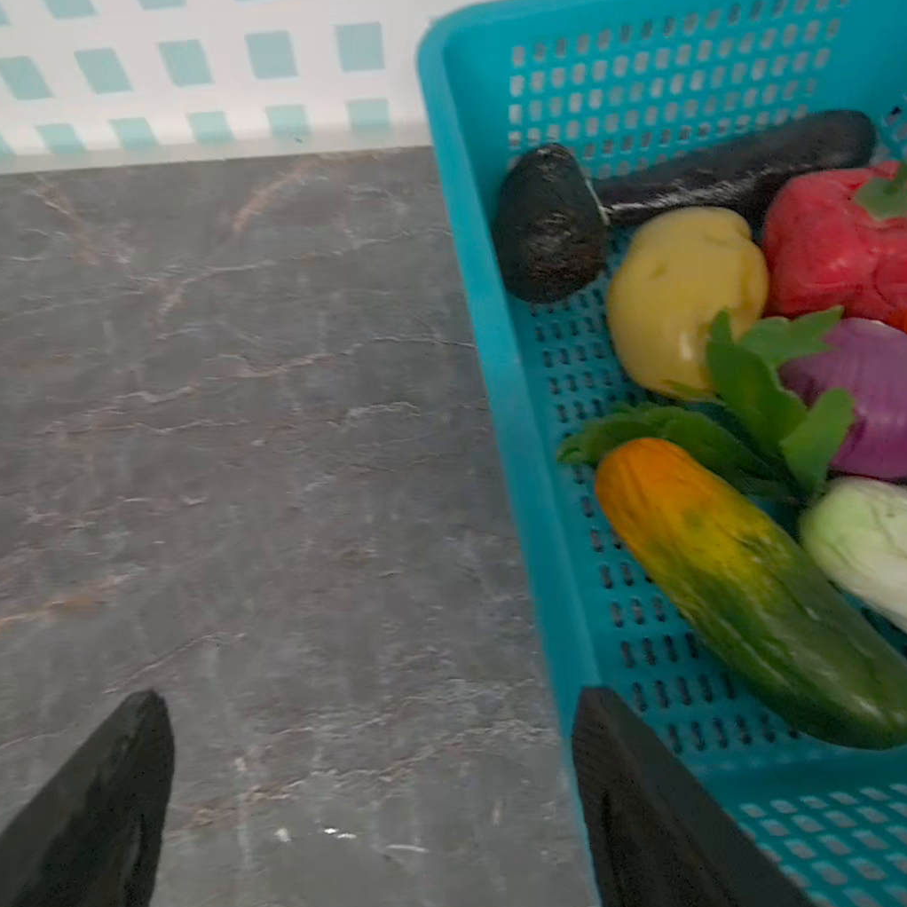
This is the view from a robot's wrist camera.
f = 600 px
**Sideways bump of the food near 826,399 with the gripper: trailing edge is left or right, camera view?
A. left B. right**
A

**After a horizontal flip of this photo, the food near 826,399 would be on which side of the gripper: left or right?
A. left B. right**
A

